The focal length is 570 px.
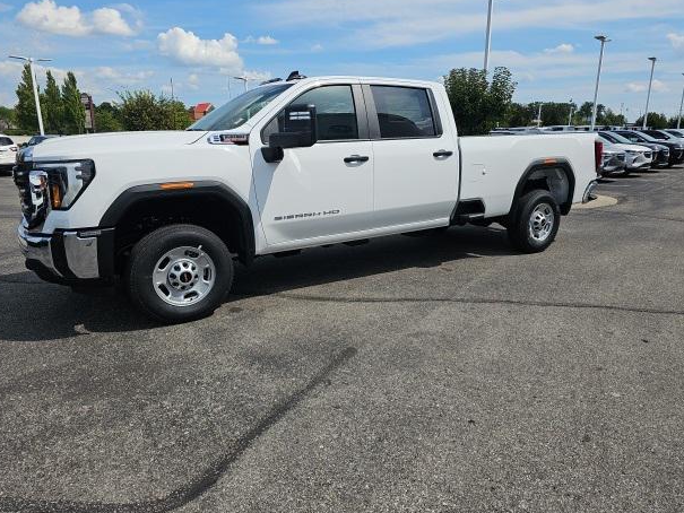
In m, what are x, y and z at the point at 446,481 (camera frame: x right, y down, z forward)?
(0.49, 1.06, 2.66)

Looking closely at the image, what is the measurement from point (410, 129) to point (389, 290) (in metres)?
1.67

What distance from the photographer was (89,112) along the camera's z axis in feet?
133

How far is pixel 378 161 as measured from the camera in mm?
5431

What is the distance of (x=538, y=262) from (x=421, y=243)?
175 centimetres

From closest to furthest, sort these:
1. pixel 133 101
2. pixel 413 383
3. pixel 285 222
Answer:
pixel 413 383, pixel 285 222, pixel 133 101

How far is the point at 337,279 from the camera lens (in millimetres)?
6094

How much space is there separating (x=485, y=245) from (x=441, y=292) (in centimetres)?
252

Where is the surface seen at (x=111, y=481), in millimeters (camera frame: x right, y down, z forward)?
(-1091, 1067, 2688)

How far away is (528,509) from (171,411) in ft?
6.64

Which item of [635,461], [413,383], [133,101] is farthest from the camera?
[133,101]

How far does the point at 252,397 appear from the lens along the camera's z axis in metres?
3.49

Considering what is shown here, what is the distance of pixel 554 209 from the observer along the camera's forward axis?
7.31 metres

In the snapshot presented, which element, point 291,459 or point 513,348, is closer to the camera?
point 291,459

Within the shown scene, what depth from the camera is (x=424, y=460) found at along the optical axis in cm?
283

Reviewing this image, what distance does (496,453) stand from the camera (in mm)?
2876

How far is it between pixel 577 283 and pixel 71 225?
15.8 feet

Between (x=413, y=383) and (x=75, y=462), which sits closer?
(x=75, y=462)

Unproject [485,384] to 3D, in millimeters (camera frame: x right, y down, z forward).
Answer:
(922, 824, 3625)

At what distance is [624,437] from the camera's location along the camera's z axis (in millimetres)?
3012

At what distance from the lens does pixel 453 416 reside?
10.6ft

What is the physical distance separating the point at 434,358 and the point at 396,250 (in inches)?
143

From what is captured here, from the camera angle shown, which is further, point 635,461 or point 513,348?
point 513,348
